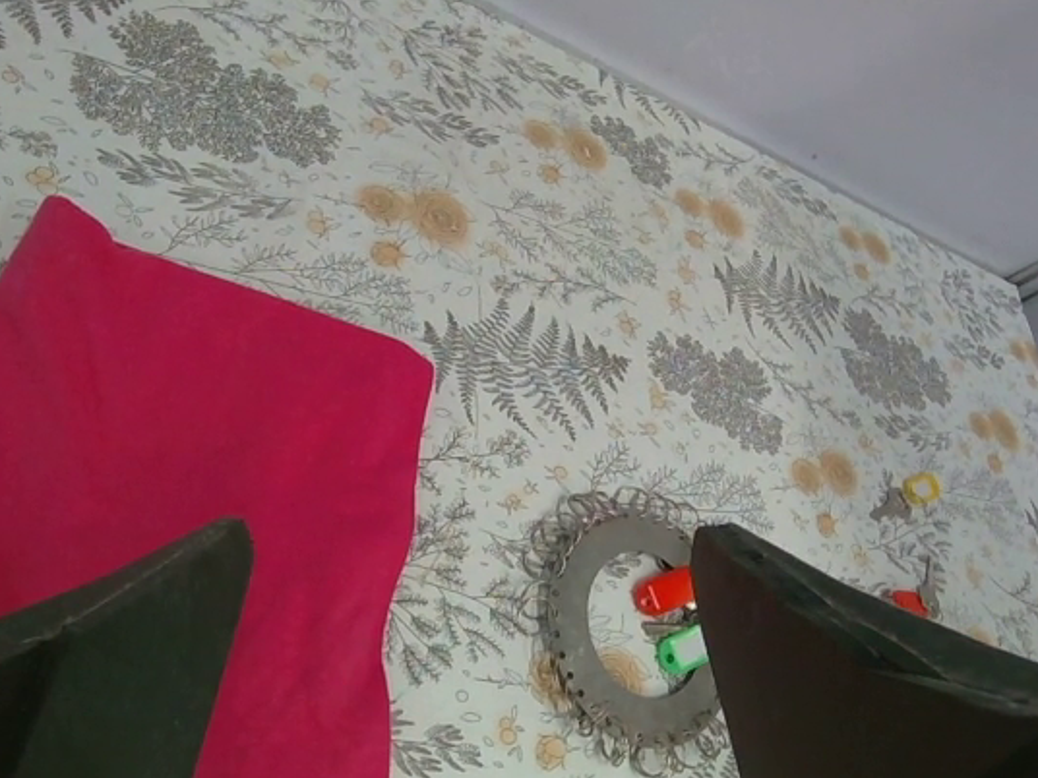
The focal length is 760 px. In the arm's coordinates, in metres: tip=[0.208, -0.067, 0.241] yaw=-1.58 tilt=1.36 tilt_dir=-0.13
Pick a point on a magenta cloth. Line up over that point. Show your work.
Magenta cloth: at (130, 399)
Spot straight below the gripper: (248, 686)
Error right in the picture ≈ -0.069 m
Error up in the picture ≈ 0.124 m
Picture right, in the arm's axes = (cos(yaw), sin(yaw)) = (cos(-1.58), sin(-1.58)) = (-0.009, -1.000)
Picture up, in the arm's axes = (-sin(yaw), cos(yaw)) = (1.000, -0.009)
Move = error right · picture right + error up · picture up = -0.069 · (-0.009, -1.000) + 0.124 · (1.000, -0.009) = (0.125, 0.068) m
Target = tip + move = (0.208, -0.067) + (0.125, 0.068) = (0.333, 0.001) m
Length of the move = √(0.125² + 0.068²) = 0.142 m
Lined up before moving (within 0.02 m)? 0.142 ≥ 0.02, so no
